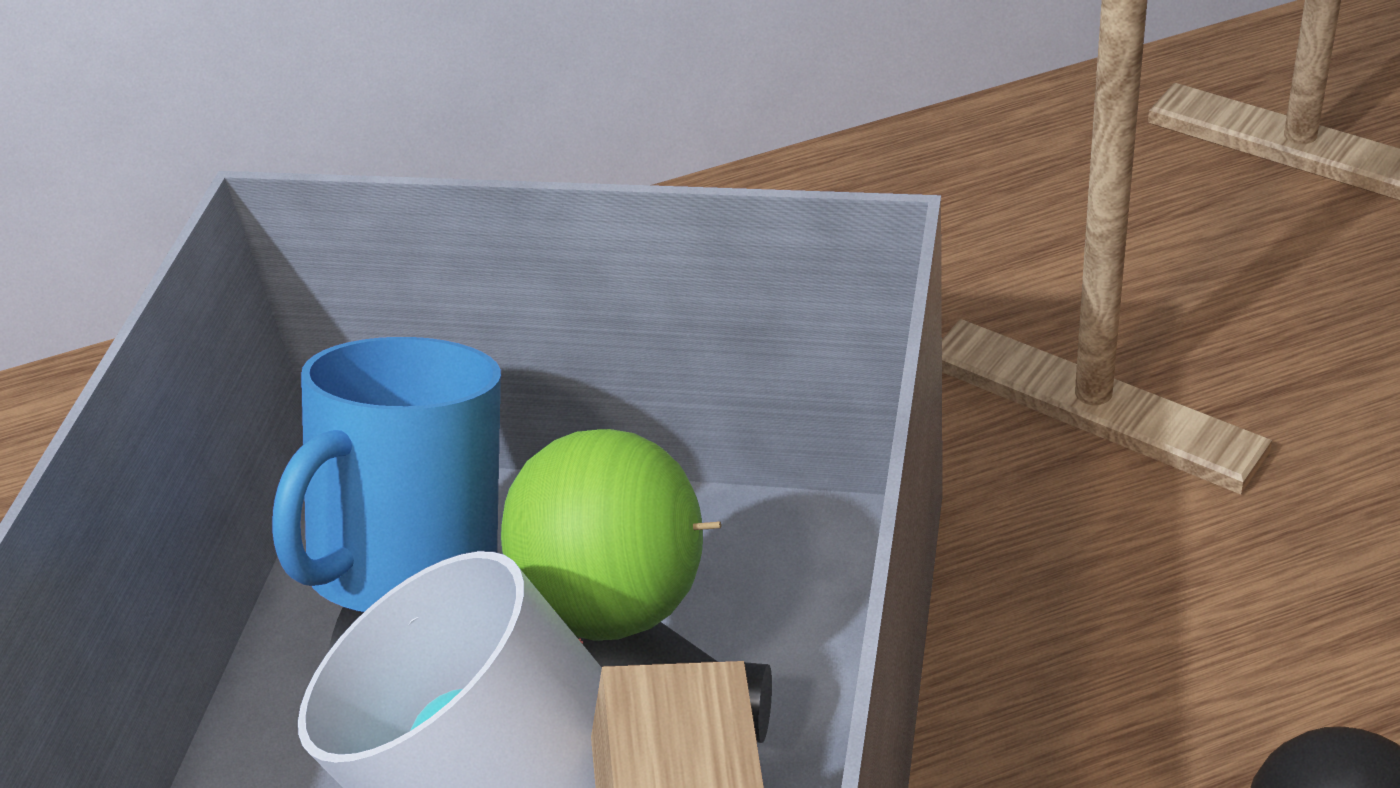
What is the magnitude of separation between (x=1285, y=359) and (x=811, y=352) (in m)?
0.25

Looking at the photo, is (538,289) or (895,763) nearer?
(895,763)

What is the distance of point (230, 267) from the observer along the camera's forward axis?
73.6cm

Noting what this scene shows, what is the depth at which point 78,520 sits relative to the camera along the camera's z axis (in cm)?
63.2

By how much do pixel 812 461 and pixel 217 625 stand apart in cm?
26.7

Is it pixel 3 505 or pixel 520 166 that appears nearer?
pixel 3 505

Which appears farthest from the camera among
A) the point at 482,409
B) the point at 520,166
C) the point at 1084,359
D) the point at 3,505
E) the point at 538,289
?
the point at 520,166

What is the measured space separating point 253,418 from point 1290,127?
0.55m

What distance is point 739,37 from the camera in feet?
3.06

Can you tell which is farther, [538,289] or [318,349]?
[318,349]

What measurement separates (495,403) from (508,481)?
5.77 inches

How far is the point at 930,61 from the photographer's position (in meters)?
0.99

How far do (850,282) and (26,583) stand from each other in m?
0.33

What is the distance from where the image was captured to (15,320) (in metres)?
0.90

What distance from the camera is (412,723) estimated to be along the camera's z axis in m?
0.62

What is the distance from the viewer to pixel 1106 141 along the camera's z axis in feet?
2.30

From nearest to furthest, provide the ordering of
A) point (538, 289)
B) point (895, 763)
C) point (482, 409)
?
point (895, 763)
point (482, 409)
point (538, 289)

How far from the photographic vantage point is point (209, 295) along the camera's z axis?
2.361 feet

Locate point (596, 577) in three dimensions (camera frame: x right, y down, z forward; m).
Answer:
(-0.037, 0.065, 0.617)

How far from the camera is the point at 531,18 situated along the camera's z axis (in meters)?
0.89

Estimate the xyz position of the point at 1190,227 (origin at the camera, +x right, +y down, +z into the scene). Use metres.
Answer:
(0.254, -0.086, 0.905)

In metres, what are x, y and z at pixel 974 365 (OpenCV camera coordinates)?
(0.130, -0.014, 0.829)

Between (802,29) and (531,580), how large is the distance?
1.404 feet
